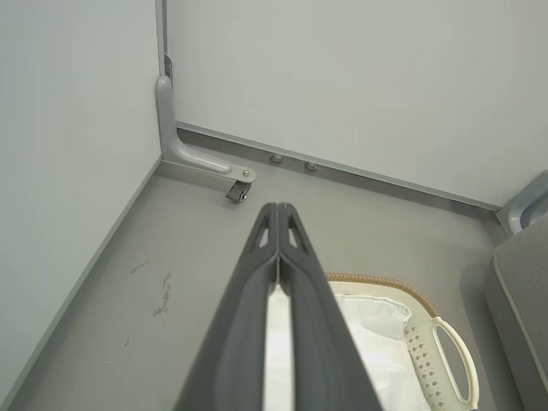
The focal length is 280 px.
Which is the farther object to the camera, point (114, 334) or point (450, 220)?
point (450, 220)

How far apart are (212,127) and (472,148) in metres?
0.638

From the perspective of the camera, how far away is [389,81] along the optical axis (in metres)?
0.564

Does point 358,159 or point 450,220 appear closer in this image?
point 358,159

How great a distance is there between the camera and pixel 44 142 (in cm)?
26.7

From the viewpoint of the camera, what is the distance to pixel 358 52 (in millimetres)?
529

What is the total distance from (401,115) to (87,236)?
64.9 cm

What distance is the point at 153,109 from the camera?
1.641 feet

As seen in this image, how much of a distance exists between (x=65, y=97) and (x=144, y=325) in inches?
14.19

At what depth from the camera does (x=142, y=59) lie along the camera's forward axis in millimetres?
410

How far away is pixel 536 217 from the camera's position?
29.94 inches

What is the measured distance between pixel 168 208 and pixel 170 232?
63 millimetres

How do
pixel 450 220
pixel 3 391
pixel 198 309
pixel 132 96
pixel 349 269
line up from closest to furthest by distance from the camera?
pixel 3 391 < pixel 132 96 < pixel 198 309 < pixel 349 269 < pixel 450 220

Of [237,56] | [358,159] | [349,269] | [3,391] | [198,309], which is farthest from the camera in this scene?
[358,159]

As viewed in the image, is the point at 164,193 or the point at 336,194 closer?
the point at 164,193

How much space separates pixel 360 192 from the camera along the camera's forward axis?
0.803 m

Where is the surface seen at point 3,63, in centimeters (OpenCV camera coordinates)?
(-21.0, -11.0, 19.9)

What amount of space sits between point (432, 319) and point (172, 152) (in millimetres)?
561

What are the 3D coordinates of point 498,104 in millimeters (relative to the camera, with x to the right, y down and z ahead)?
(481, -216, 575)

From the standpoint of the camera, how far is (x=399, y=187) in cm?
85.9

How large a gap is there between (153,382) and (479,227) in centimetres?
91.6

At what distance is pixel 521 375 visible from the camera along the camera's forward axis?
1.556 feet

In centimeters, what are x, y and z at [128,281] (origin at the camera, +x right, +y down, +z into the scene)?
(-25.9, 13.6, 49.8)
